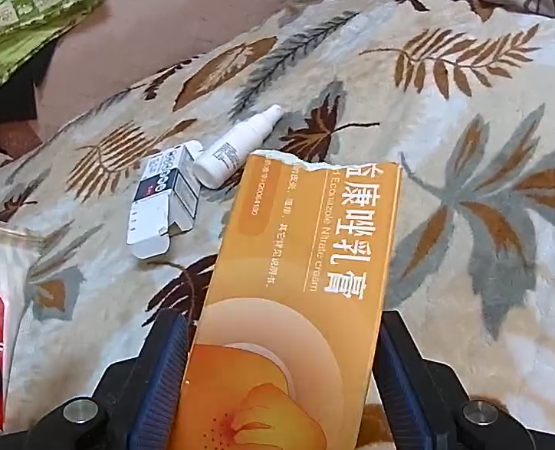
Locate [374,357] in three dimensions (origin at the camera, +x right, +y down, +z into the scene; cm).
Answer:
(2.3, 3.2, 11.0)

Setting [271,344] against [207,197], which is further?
[207,197]

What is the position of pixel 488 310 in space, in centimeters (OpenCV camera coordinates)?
(9.8, 4.1, 20.3)

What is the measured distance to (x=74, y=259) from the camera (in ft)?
1.224

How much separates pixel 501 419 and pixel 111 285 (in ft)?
0.992

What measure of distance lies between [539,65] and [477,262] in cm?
20.7

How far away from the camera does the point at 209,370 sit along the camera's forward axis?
0.362 feet

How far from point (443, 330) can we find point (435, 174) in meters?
0.118

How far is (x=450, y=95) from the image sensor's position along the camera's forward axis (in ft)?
1.123

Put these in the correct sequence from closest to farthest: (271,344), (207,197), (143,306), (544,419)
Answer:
(271,344) → (544,419) → (143,306) → (207,197)

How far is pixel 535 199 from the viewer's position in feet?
0.768

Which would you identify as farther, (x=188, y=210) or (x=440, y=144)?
(x=188, y=210)

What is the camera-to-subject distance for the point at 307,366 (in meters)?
0.105

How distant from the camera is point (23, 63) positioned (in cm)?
63.6

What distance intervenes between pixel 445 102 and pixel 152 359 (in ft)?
1.027

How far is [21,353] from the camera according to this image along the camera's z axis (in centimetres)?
30.4

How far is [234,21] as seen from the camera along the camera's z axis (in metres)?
0.695

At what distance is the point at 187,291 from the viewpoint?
11.55 inches

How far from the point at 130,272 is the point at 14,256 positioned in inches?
6.06

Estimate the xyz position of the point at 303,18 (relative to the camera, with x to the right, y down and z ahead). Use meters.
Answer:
(0.037, -0.293, 0.625)

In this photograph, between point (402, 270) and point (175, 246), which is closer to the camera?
point (402, 270)

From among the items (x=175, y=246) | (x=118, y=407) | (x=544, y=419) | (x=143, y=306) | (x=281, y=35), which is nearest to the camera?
(x=118, y=407)

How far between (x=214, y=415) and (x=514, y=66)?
354 millimetres
